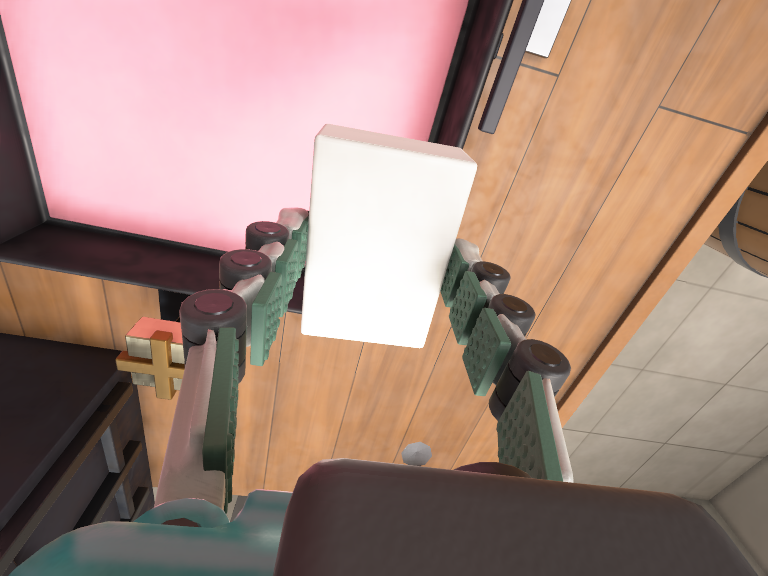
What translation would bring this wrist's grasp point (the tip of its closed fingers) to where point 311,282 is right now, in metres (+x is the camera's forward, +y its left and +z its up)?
(0.008, 0.029, -0.007)

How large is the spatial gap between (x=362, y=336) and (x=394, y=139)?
88 mm

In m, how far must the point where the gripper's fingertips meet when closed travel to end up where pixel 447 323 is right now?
0.41

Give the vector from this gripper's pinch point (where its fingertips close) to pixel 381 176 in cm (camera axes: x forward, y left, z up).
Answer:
(-1.5, -0.1, 3.2)

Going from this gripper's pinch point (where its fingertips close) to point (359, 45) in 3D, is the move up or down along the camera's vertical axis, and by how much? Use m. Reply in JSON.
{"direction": "up", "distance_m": 0.220}

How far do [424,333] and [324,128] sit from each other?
9.9 cm

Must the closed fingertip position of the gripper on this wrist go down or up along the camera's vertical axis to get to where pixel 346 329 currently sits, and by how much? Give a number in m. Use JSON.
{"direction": "down", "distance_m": 0.029}

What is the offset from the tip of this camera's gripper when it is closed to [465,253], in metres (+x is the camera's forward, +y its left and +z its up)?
(-0.001, -0.036, 0.005)

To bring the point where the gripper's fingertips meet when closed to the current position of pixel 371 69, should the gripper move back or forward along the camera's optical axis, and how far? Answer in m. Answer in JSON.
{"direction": "forward", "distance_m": 0.205}

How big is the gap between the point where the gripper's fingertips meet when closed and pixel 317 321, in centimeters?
4.2

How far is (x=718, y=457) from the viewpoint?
6.661 feet

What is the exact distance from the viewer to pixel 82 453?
437 millimetres

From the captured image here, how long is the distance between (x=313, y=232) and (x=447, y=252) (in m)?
0.06

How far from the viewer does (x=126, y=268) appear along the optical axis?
39.4 centimetres

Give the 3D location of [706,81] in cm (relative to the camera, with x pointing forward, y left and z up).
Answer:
(38.0, -33.6, 21.5)

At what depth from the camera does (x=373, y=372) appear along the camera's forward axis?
58.6 cm

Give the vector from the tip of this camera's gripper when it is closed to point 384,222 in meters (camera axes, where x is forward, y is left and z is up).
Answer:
(-0.006, -0.003, 0.017)

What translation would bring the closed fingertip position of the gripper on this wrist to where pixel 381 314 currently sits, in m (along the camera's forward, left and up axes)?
(0.017, -0.001, -0.021)

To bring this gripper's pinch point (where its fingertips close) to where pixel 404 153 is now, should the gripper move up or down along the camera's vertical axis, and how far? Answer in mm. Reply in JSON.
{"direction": "up", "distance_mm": 39}

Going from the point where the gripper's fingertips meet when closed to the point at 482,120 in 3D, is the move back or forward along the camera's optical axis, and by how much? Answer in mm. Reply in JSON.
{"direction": "forward", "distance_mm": 153}
